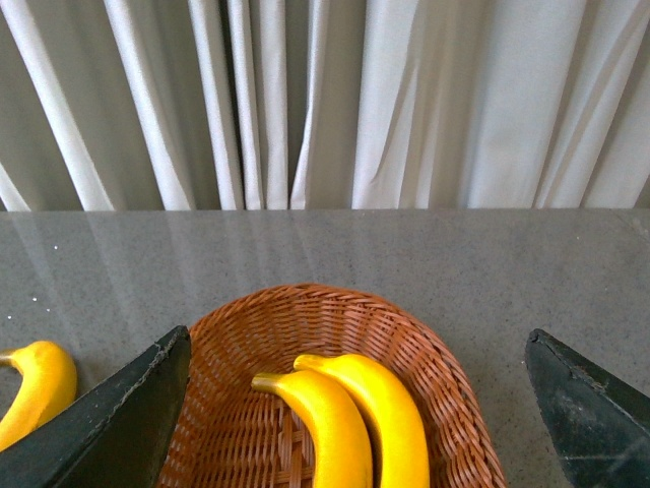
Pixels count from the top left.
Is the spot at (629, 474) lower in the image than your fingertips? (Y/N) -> Y.
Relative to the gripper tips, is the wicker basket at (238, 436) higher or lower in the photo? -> The wicker basket at (238, 436) is lower in the photo.
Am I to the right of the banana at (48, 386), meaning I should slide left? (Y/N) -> Y
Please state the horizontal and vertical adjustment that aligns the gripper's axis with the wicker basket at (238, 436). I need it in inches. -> The gripper should go 2.9in to the left and 8.2in down.
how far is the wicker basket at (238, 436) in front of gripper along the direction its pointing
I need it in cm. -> 11.7cm along the approach axis.
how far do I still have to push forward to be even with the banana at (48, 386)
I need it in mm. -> Approximately 148mm.
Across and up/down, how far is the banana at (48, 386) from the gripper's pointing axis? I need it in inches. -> The alignment correction needed for the banana at (48, 386) in the tool frame is 9.2in to the left and 7.5in down.
